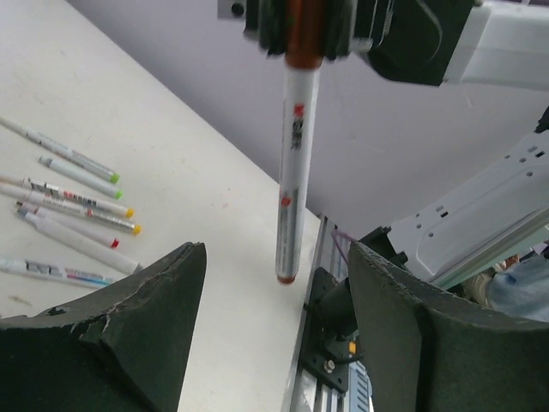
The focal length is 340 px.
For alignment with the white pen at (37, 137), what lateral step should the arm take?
24.7 centimeters to the left

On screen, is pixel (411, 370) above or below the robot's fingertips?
below

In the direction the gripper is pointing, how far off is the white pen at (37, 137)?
approx. 19.1 centimeters

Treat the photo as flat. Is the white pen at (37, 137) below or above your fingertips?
above

